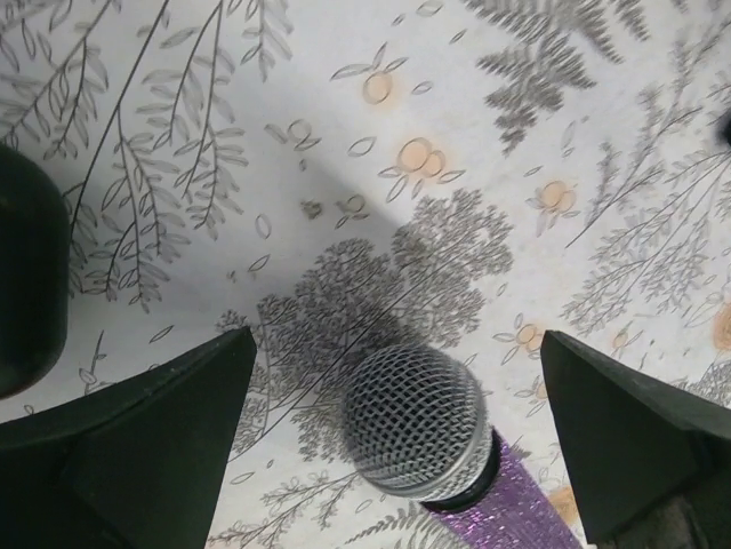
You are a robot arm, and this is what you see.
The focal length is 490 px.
Q: distance from camera to point column 656, row 496? (in millimetres)
A: about 77 millimetres
Q: Is the camera more than 310 millimetres away from point column 487, row 239? True or false?
A: false
Q: I want the one farther from the camera, point column 395, row 183 or point column 612, row 231.
A: point column 612, row 231
Q: Which of point column 5, row 285 and point column 504, row 232 is the camera farther from?
A: point column 504, row 232
Q: What is the distance between point column 5, row 285 and point column 298, row 397, measured point to point? (in millimetres)
A: about 97 millimetres
